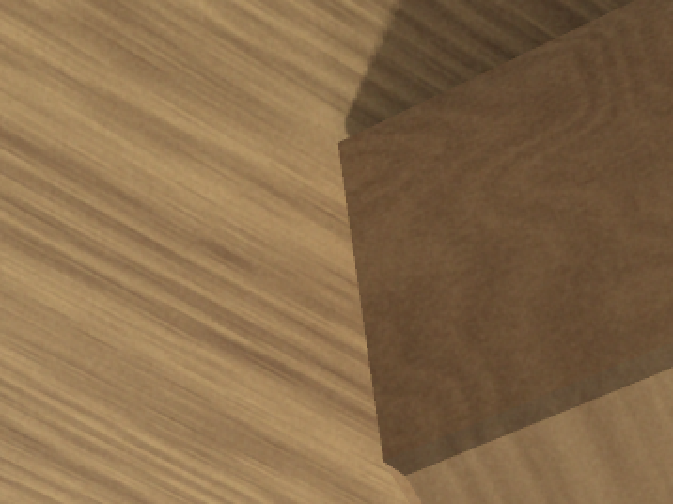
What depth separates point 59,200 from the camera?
0.507 feet

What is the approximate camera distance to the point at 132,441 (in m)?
0.174

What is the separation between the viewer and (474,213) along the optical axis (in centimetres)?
12.4

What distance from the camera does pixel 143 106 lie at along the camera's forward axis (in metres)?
0.149

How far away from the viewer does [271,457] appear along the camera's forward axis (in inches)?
6.97

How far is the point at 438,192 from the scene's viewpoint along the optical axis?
13.1cm

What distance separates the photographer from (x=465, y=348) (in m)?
0.108

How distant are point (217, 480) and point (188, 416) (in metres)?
0.012

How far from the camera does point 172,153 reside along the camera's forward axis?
0.152 m

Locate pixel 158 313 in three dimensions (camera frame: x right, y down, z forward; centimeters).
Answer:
(-2.3, 0.8, 16.4)

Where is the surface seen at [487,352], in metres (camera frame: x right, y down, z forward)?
(0.013, 0.008, 0.106)

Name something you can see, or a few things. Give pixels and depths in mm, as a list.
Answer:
- cube [660, 326]: 99 mm
